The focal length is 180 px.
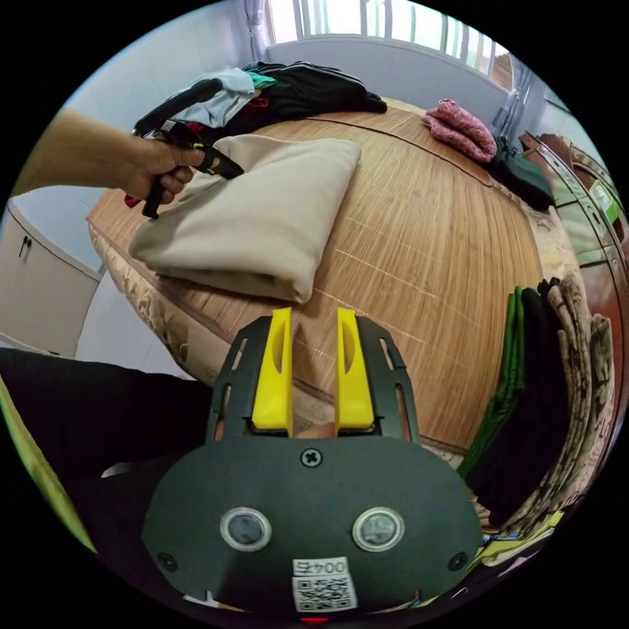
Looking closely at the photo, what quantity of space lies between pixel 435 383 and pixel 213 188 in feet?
1.564

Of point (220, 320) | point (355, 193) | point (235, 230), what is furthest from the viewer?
point (355, 193)

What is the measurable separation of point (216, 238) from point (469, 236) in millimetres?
500

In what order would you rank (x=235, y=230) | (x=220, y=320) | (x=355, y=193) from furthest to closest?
(x=355, y=193)
(x=220, y=320)
(x=235, y=230)

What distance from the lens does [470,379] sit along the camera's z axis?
0.226 metres

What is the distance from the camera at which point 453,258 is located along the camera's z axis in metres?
0.286

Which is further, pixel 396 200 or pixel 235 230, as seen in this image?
pixel 396 200

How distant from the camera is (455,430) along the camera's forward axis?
20.4 centimetres

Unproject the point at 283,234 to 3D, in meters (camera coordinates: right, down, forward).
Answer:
(-0.041, -0.107, 0.213)

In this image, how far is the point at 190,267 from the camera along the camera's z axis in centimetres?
23.0

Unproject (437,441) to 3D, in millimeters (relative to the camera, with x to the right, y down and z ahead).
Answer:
(182, 182, 202)

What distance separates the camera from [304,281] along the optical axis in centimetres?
21.6

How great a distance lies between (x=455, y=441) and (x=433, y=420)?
0.217 feet

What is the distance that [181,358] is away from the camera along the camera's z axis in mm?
277

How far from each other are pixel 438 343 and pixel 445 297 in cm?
8.3

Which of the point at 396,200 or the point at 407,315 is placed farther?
the point at 396,200

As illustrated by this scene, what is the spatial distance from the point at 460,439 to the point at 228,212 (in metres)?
0.491

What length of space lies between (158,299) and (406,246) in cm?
48.7

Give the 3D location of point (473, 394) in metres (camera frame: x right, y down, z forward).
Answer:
(0.258, 0.121, 0.218)

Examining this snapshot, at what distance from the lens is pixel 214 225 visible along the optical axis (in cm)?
21.5

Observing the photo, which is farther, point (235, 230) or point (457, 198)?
point (457, 198)

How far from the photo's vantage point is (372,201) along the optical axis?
326mm

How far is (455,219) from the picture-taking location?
316 millimetres
